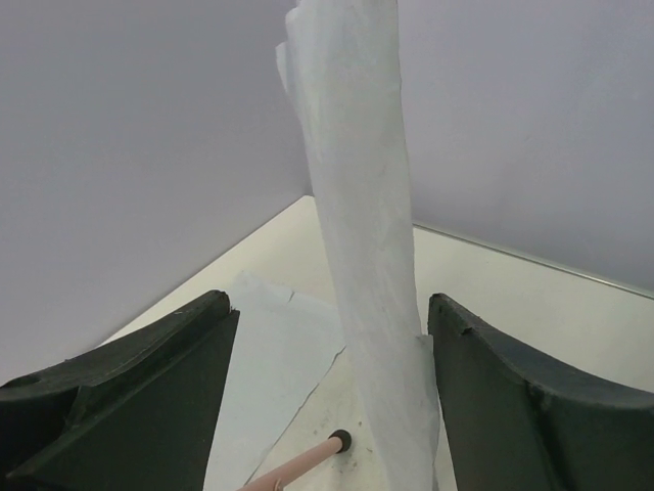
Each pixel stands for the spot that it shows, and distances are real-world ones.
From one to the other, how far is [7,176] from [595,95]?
632 mm

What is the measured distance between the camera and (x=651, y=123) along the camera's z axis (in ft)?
1.469

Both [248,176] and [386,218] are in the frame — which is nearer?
[386,218]

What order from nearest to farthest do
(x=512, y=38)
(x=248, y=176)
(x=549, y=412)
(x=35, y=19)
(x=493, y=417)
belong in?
(x=549, y=412) < (x=493, y=417) < (x=35, y=19) < (x=512, y=38) < (x=248, y=176)

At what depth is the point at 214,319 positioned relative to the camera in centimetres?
12.9

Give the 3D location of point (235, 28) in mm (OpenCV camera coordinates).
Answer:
(-124, -296, 609)

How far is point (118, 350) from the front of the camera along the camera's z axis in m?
0.094

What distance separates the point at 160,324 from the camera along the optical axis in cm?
11.0

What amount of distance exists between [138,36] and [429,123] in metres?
0.387

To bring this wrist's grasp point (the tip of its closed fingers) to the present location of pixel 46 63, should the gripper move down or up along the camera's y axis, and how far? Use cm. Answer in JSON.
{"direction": "up", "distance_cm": 20.5}

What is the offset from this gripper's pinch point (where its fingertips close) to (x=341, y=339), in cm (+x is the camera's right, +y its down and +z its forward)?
(1.8, 9.3, 37.9)

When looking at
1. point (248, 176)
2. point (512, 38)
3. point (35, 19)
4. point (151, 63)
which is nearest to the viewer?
point (35, 19)

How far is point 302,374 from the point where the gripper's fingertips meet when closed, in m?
0.370

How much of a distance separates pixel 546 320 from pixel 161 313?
50.0 cm

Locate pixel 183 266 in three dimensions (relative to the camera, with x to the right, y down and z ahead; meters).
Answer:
(-0.214, 0.032, 0.669)

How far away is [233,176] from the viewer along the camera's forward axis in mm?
685

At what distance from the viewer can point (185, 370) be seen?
0.107 metres

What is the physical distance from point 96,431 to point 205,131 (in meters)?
0.600

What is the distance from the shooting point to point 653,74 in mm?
426

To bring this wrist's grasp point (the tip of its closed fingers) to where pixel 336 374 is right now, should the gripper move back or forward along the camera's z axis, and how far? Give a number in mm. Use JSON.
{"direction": "forward", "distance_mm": 341}

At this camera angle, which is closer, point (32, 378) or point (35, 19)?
point (32, 378)

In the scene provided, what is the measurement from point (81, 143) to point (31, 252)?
135mm

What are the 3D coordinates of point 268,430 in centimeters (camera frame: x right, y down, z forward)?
(-5.9, 18.8, 44.9)

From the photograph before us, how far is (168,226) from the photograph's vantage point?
628 millimetres

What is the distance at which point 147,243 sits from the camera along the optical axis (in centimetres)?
61.3

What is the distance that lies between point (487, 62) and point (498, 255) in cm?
24.8

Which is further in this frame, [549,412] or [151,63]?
[151,63]
